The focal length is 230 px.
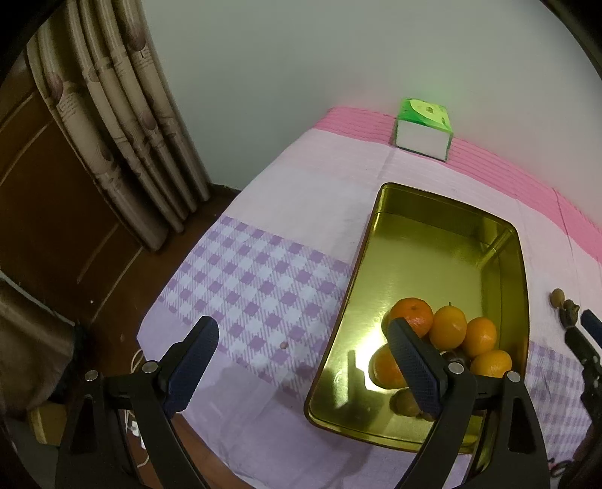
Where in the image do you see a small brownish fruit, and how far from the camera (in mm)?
[405,403], 140 mm

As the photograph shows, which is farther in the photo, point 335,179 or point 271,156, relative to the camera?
point 271,156

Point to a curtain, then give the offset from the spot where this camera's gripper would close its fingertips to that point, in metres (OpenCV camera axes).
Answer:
[124, 124], offset (-0.619, -0.489, 0.401)

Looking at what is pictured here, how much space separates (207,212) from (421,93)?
3.318 feet

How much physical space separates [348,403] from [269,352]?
0.273ft

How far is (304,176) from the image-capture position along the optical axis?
31.6cm

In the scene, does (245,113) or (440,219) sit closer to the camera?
(440,219)

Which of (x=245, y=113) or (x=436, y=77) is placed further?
(x=245, y=113)

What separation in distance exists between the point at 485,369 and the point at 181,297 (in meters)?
0.30

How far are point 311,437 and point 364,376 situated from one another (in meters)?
0.07

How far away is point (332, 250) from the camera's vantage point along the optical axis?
0.24 m

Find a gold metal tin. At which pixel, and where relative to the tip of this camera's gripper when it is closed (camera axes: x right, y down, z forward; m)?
[433, 241], offset (0.150, -0.050, 0.104)

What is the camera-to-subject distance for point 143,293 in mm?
855

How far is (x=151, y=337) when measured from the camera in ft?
0.68

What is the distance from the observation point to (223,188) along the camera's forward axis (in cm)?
101.0

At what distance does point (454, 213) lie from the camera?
0.706 ft

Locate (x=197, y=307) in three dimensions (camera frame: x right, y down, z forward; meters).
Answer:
(-0.111, 0.056, 0.223)

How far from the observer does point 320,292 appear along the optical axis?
21.9 centimetres

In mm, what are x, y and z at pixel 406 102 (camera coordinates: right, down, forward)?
(196, -285, 332)

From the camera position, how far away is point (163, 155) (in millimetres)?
735
